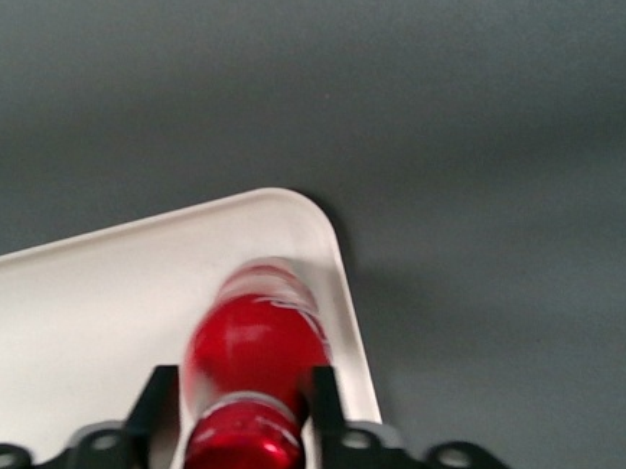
Q: Say how much deeper the surface at [271, 251] sits than the bottle at pixel [254, 349]. In cm, please. Digits only.
A: 15.4
Q: I'd like the distance from the camera to the surface at [144, 16]. In cm, please. Digits only.
A: 31.0
Q: Which is closer to the camera if you compare the surface at [267, 282] and the surface at [570, 361]?
A: surface at [267, 282]
Q: Depth reading at the surface at [269, 267] in cm? Digits only.
A: 27.1
Q: Measure the straight-line distance from the surface at [570, 361] to the bottle at pixel [254, 349]. In cm, please. Digits only.
A: 21.8
